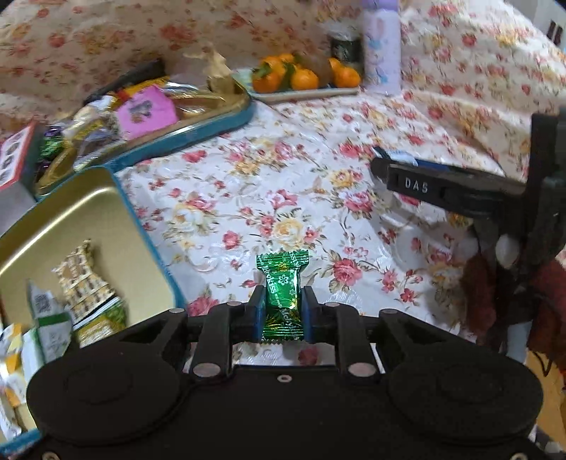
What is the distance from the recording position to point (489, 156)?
0.283m

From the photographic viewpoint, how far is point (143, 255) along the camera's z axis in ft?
0.641

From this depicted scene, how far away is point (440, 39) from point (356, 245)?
39.3 cm

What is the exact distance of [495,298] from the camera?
0.475 ft

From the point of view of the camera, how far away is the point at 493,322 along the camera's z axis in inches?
5.52

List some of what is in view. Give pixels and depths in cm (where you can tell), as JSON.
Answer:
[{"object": "open teal tin", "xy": [137, 228]}, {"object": "green foil candy", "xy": [282, 283], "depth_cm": 15.1}]

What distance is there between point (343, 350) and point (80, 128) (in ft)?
1.063

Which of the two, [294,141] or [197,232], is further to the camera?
[294,141]

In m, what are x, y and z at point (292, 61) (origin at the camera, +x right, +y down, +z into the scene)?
(0.011, -0.291, 0.387)

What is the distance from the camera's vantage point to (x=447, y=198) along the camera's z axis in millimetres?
137

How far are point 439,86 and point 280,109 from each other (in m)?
0.272

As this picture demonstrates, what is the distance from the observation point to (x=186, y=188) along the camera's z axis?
24.1 cm

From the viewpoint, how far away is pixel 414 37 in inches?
12.89

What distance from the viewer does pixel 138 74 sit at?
0.299 m

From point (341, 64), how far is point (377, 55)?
66mm

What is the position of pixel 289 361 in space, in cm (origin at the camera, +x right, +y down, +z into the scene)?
(0.2, 8.4, 15.6)

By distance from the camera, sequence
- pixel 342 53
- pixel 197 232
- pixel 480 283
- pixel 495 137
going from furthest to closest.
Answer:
1. pixel 342 53
2. pixel 495 137
3. pixel 197 232
4. pixel 480 283

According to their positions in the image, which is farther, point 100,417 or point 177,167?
point 177,167
